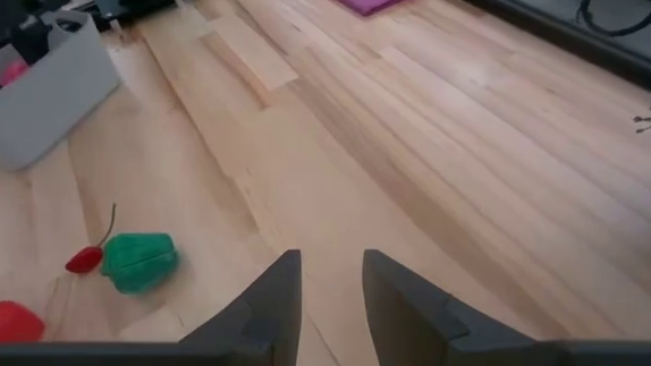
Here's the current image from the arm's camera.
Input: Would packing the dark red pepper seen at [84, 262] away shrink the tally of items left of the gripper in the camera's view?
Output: yes
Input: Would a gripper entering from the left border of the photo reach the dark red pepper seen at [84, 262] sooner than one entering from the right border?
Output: yes
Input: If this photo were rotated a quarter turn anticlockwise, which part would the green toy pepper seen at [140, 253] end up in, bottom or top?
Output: bottom
